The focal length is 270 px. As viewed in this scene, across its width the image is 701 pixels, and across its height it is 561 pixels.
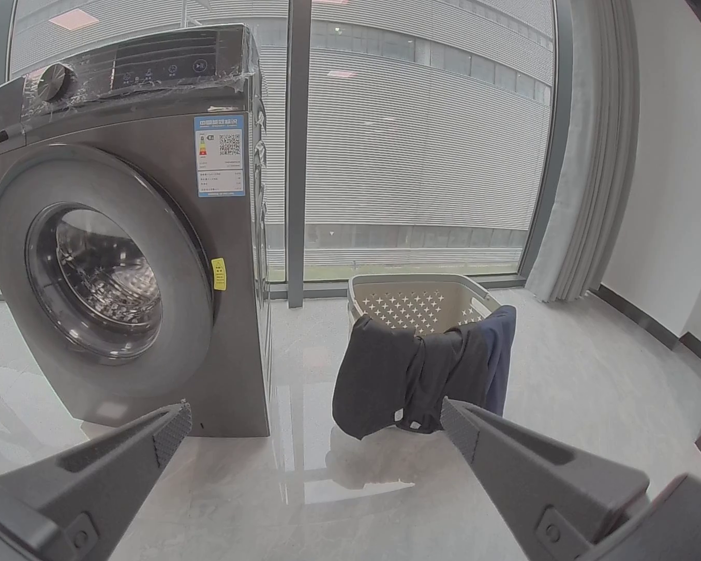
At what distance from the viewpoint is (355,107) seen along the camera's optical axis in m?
1.014

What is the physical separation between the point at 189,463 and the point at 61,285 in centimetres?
50.7

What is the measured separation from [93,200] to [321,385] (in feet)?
2.472

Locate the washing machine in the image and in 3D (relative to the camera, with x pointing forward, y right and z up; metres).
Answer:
(125, 216), at (0.282, -0.302, 0.087)

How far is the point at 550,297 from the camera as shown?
141.5 centimetres

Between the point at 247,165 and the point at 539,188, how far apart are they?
1774 millimetres

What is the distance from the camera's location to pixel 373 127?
1.073 metres

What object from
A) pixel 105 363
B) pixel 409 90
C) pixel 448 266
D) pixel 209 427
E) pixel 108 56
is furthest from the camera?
pixel 448 266

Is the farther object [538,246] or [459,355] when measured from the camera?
[538,246]

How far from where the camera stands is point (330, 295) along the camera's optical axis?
1.290 metres

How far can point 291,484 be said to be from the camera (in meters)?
0.519

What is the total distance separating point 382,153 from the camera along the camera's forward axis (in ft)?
3.723

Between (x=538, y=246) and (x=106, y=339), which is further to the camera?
(x=538, y=246)

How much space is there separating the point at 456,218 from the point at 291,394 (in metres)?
1.176

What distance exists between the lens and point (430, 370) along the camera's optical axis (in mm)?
545

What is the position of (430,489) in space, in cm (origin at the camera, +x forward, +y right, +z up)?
(54.0, 20.5, -49.3)

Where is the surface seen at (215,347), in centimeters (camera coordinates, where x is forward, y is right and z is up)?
(44.3, -24.2, -12.3)

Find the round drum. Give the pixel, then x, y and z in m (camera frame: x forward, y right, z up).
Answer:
(93, 283), at (0.405, -0.526, -0.011)

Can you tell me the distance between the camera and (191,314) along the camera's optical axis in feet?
1.168
